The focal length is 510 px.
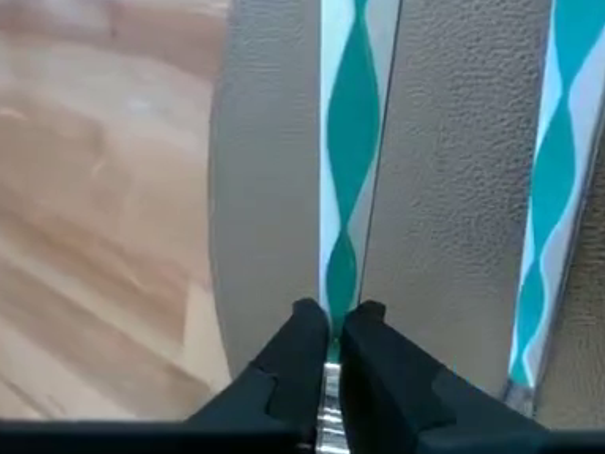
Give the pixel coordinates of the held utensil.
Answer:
(346,152)

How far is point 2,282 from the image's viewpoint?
0.932 ft

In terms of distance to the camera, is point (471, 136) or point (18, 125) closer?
point (471, 136)

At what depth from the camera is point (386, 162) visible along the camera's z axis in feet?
0.47

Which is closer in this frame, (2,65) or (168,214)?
(168,214)

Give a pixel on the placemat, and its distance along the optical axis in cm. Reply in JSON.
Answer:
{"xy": [454, 135], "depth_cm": 13.3}

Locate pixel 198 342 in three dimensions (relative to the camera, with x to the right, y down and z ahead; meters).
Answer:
(-0.042, 0.046, 0.204)

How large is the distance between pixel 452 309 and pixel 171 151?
4.46 inches

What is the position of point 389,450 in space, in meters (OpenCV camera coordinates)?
(0.011, 0.029, 0.067)

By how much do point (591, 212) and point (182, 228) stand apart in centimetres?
13.5

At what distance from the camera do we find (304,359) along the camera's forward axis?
7.4 centimetres

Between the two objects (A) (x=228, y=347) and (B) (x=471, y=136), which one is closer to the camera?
(B) (x=471, y=136)

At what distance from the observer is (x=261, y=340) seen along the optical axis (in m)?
0.18

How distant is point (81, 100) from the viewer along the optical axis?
21.1 cm

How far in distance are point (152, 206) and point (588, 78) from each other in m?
0.15

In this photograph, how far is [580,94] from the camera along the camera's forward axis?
0.379 ft

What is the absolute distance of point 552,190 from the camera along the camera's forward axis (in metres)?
0.12

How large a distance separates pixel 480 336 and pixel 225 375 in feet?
0.34

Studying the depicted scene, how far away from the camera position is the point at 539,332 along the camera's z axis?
131 millimetres
